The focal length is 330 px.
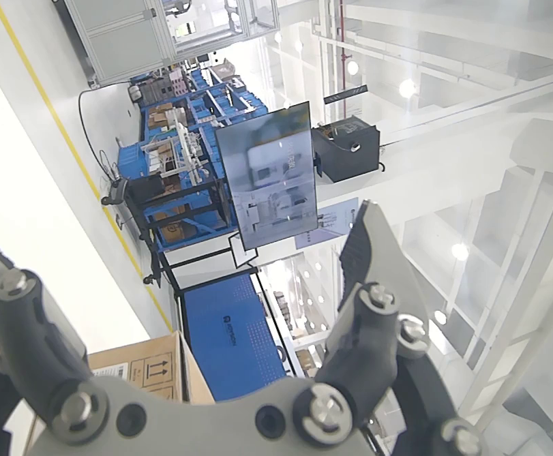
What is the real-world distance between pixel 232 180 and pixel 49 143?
1.523m

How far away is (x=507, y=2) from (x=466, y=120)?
1448mm

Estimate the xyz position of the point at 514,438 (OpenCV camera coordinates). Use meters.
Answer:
(3.089, 2.737, 4.944)

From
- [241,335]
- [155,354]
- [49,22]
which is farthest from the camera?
[241,335]

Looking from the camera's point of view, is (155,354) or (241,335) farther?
(241,335)

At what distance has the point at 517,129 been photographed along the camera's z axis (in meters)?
4.609

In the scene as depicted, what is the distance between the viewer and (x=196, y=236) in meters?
3.783

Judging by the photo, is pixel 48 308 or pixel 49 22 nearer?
pixel 48 308

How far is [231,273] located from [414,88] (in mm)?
3637

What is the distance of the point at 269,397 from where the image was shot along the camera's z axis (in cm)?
6.8

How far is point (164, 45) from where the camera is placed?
2.955 meters

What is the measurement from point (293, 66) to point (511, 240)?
164.62 inches

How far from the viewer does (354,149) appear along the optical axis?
413.0cm

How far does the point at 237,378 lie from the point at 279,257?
156.7 cm

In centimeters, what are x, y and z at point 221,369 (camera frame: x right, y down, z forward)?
(-56.7, 146.6, 350.4)

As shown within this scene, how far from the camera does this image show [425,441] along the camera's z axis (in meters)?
0.079

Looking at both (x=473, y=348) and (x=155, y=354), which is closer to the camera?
(x=155, y=354)

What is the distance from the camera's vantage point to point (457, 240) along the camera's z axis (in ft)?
17.059

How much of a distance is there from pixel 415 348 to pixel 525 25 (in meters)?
5.587

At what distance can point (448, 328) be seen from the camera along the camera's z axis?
5.362 metres

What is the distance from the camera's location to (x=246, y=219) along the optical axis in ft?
10.440

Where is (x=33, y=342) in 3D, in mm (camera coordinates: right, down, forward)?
(-51, 25, 62)

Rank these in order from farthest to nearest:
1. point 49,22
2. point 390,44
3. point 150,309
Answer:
point 390,44
point 150,309
point 49,22
